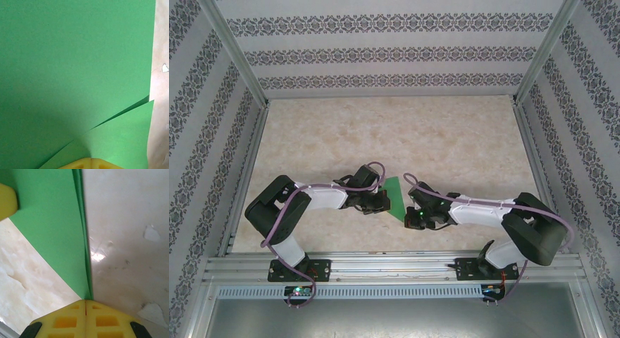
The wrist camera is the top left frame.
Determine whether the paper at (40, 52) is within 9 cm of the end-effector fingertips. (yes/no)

Yes

